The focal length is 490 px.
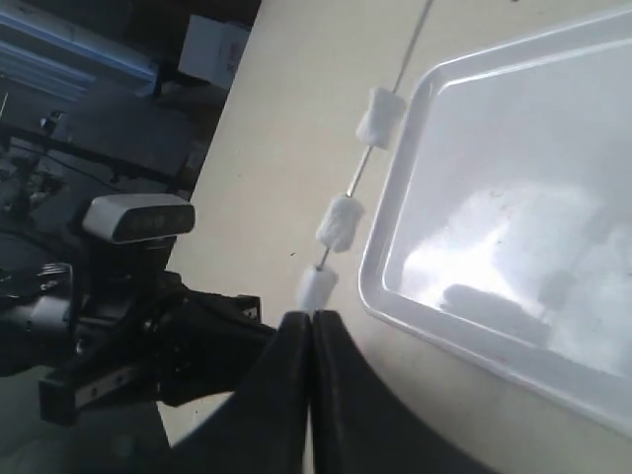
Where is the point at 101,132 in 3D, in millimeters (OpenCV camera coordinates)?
(-763, -299, 1752)

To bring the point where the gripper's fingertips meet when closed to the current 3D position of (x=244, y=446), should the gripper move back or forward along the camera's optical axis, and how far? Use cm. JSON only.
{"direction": "back", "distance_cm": 5.6}

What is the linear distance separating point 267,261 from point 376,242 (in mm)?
200

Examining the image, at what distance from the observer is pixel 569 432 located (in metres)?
0.214

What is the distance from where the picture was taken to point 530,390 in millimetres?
235

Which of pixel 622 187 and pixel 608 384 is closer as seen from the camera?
pixel 608 384

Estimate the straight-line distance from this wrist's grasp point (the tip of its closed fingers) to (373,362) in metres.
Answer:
0.232

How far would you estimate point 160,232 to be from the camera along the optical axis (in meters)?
0.301

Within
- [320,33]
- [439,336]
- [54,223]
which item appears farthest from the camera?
[54,223]

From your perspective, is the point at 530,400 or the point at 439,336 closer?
the point at 530,400

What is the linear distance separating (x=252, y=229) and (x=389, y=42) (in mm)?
272

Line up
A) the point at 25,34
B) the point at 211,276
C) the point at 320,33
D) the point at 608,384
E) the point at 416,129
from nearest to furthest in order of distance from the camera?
the point at 608,384, the point at 416,129, the point at 320,33, the point at 211,276, the point at 25,34

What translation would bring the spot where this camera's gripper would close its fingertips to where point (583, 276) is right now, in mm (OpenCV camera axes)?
(125, -4, 108)

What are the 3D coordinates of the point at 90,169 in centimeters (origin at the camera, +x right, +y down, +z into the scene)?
(-73.2, -15.4, 159.8)

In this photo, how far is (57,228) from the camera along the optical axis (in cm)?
192.6

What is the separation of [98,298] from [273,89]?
18.96 inches

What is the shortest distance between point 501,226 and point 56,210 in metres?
2.076

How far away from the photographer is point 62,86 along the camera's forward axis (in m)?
4.838

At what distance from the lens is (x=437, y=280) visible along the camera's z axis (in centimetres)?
30.7

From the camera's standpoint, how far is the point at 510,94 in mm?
304

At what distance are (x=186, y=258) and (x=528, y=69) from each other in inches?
24.92

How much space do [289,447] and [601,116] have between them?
24.7 cm

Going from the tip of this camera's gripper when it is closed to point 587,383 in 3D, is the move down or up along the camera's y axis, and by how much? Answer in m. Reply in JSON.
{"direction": "down", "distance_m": 0.040}

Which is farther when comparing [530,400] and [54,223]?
[54,223]

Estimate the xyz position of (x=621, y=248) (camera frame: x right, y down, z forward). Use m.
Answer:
(0.135, 0.014, 0.217)

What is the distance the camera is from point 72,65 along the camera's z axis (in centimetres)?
473.7

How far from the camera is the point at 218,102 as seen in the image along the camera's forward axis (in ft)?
5.897
